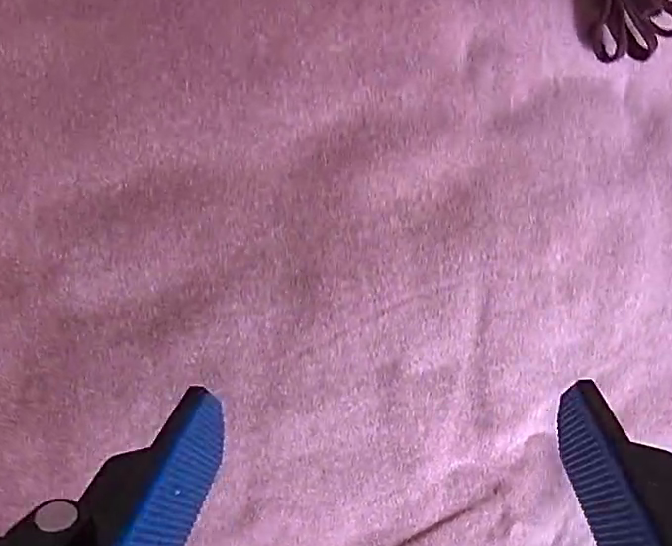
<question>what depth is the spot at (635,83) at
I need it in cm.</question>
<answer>28.6 centimeters</answer>
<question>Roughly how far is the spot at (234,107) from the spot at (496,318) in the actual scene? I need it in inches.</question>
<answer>5.7 inches</answer>
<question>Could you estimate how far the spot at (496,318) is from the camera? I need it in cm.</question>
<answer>26.6 centimeters</answer>
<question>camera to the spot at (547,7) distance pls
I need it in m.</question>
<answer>0.262 meters</answer>
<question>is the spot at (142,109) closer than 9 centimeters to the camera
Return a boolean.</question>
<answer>false</answer>
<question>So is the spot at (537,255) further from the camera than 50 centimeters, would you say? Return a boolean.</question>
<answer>false</answer>
